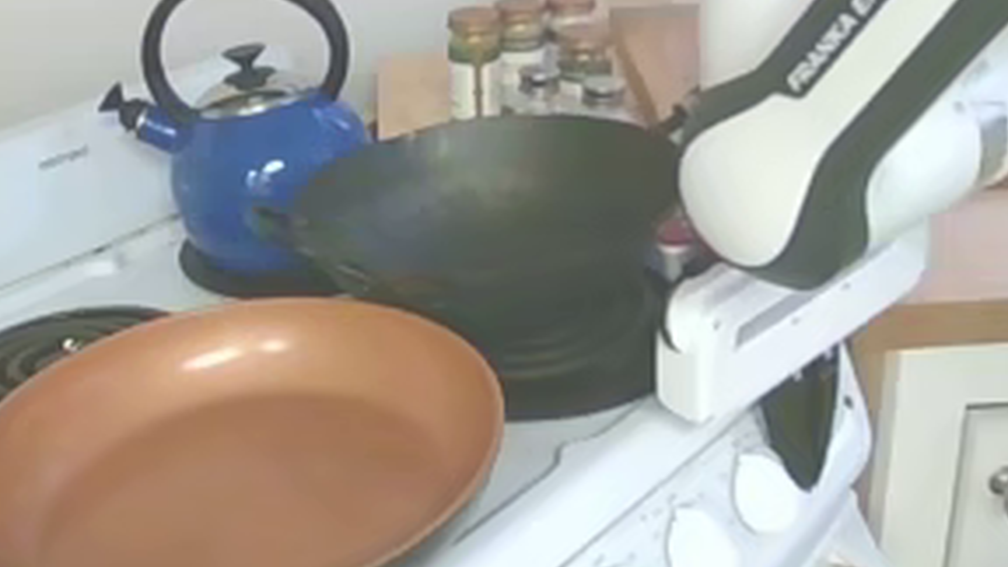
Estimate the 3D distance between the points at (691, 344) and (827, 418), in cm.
15.1
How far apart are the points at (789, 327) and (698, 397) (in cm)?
7.2
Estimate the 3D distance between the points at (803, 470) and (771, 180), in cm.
31.5
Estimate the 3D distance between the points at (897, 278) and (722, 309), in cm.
15.3
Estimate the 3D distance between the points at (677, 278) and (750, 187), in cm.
14.2
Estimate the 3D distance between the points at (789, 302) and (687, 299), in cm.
7.2
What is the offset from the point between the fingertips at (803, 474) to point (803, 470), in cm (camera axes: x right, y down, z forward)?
-0.5, -0.6, -1.7
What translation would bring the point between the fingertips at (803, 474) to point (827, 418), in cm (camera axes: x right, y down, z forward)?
0.8, -3.8, -2.1
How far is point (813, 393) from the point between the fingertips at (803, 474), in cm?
6.7
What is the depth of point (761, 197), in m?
0.583
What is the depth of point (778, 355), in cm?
75.9
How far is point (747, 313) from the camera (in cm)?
73.4
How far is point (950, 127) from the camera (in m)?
0.597
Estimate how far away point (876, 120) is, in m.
0.534
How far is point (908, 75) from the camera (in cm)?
51.6
